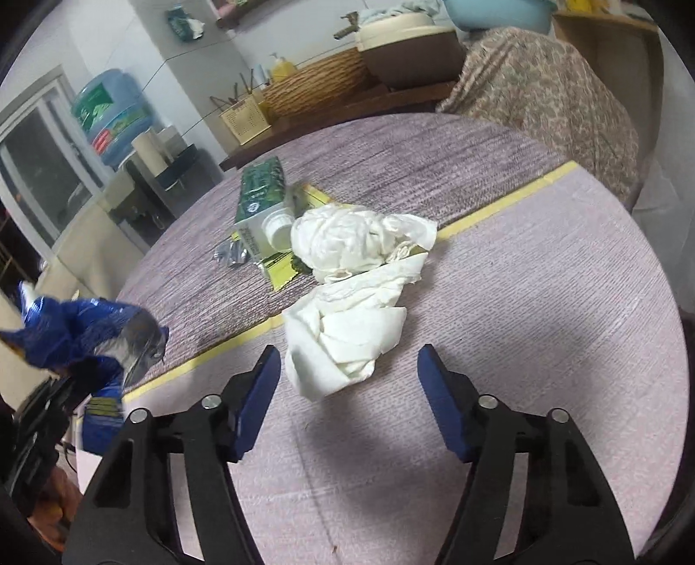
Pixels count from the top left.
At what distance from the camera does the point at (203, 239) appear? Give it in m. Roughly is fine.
Looks like 0.35 m.
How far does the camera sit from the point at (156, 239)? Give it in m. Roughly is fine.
It's roughly 0.92 m from the lens.
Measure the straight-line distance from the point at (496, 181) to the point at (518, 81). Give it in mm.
About 475 mm apart.
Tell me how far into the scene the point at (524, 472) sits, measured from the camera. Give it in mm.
About 73 mm from the camera.
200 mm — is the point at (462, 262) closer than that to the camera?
Yep.
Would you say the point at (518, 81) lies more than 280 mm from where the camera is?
Yep.
